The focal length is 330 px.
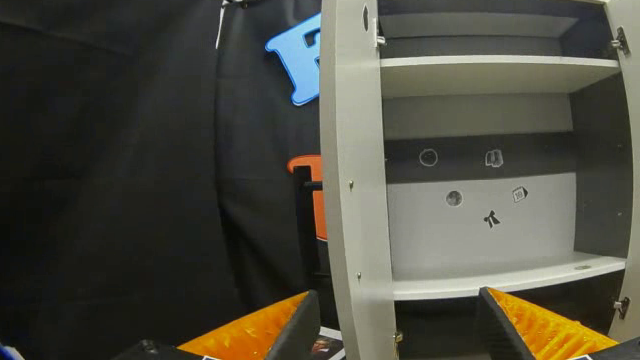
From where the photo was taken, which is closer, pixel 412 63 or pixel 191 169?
pixel 412 63

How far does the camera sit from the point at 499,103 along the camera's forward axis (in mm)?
581

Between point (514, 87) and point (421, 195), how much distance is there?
0.325m

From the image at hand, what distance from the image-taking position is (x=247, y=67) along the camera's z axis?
1.041 meters

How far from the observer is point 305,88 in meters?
0.996

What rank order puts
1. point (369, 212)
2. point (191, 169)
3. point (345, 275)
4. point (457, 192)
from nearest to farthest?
point (345, 275) < point (369, 212) < point (457, 192) < point (191, 169)

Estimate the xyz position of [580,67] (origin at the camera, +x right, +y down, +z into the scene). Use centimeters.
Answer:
(42.5, -21.6, 36.8)

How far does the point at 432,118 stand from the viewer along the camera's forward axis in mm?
620

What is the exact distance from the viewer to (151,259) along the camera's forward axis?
0.741 m

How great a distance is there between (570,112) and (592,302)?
19.21 inches

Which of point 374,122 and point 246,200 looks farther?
point 246,200

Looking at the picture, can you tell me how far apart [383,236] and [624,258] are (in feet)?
1.414

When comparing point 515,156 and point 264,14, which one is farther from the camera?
point 264,14

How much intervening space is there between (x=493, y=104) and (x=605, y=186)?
312 mm

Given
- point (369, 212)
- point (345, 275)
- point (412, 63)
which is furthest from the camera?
point (412, 63)

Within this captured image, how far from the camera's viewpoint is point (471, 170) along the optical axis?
1.987ft

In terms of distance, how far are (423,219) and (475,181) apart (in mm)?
143

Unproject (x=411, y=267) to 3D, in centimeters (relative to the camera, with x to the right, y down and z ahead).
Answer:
(18.8, 22.0, 65.0)

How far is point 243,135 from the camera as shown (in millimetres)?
1044

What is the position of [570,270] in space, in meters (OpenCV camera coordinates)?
(0.396, 0.185, 0.386)

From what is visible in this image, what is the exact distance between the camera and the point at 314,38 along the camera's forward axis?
3.225 ft

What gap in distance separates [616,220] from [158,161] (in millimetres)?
1074

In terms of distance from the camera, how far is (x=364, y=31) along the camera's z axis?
335mm
